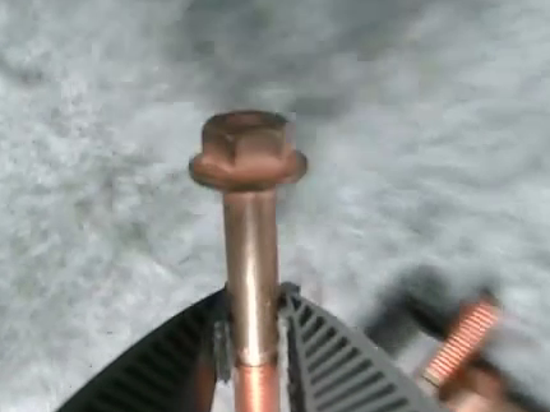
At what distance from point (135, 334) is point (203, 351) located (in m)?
0.060

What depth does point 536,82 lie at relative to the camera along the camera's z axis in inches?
5.43

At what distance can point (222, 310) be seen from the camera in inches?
4.83

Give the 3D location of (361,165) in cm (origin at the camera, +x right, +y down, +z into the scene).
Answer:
(2.2, -1.0, 14.6)

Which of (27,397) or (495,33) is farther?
(27,397)

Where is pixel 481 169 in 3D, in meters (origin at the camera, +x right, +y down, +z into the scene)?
(0.052, -0.009, 0.147)

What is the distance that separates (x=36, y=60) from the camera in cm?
13.5

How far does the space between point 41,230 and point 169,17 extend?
0.066m

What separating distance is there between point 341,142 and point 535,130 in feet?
0.153

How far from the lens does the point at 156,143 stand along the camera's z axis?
14.3 centimetres

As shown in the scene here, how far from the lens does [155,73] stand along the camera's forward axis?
136 mm

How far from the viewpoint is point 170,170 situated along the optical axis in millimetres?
146

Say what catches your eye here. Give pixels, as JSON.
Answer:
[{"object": "copper bolt", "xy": [252, 263]}]

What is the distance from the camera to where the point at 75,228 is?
0.152m

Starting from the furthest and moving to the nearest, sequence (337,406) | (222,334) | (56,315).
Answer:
(56,315) > (222,334) > (337,406)

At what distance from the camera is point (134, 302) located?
16.1 centimetres

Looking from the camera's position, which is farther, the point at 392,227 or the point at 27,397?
the point at 27,397
